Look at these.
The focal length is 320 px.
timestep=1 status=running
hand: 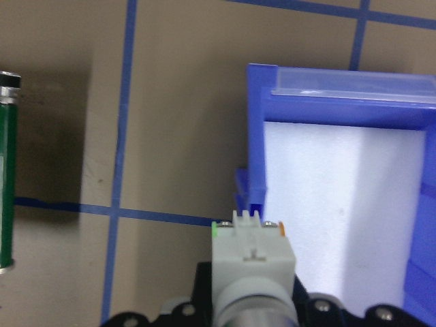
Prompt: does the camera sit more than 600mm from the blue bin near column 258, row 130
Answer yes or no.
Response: No

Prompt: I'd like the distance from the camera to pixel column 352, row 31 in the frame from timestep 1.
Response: 326mm

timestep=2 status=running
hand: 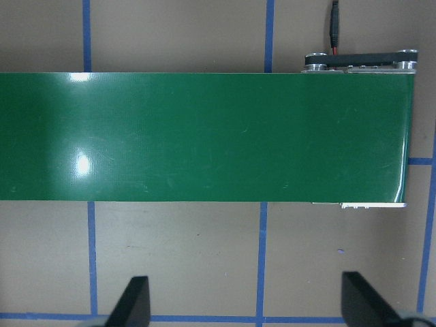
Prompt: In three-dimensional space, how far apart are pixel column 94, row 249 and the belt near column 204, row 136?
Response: 241mm

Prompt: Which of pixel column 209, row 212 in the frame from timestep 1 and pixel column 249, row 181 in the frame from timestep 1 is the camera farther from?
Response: Pixel column 209, row 212 in the frame from timestep 1

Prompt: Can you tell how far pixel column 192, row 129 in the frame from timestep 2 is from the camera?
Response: 362mm

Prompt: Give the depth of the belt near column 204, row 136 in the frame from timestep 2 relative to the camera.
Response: 363mm

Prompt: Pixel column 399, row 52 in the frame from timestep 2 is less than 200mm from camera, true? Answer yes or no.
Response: No

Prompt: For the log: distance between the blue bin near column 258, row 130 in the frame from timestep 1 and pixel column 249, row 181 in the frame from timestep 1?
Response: 44mm

